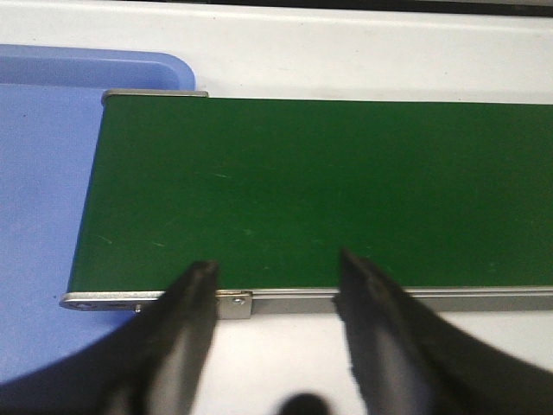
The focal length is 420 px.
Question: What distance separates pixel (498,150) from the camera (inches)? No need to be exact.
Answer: 13

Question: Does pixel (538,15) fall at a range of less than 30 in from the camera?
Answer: yes

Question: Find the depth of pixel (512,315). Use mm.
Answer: 329

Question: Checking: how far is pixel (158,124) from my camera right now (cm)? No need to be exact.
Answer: 31

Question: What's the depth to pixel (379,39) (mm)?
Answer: 470

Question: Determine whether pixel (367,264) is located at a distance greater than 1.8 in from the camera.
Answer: yes

